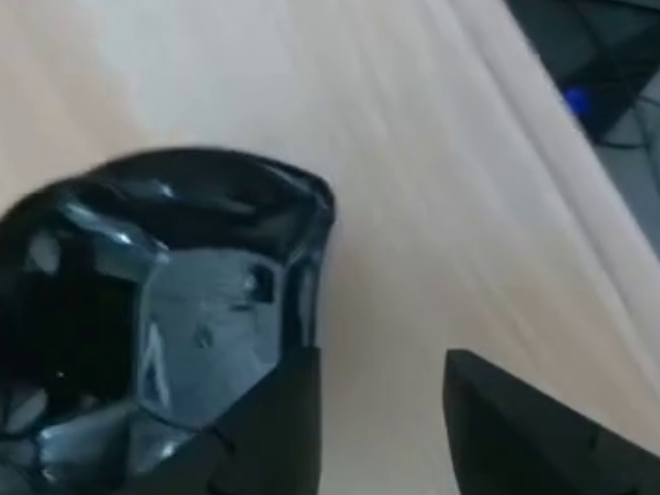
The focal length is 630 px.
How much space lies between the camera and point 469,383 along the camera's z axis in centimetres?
9.0

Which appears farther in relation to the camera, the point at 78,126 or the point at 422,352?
the point at 78,126

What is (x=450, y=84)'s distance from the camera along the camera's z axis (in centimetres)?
15.3

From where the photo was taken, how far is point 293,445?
0.241 ft

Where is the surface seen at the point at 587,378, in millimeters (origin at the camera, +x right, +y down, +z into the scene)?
(59, 30, 141)

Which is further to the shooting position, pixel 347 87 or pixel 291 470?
pixel 347 87

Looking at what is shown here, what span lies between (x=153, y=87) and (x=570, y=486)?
0.150m

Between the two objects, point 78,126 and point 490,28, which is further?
point 78,126

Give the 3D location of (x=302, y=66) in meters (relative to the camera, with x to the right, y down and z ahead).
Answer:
(-0.007, -0.047, 0.163)

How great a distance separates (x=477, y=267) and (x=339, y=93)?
5.6cm

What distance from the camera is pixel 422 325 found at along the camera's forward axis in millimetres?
151

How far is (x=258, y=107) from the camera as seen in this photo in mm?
165

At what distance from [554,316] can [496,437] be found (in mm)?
71

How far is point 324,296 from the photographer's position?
0.517 feet

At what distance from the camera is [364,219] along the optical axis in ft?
0.513

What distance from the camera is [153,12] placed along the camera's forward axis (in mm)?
175

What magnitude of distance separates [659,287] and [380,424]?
0.072m

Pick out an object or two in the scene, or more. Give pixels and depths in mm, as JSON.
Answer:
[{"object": "leaf-shaped plate", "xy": [140, 323], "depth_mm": 139}]
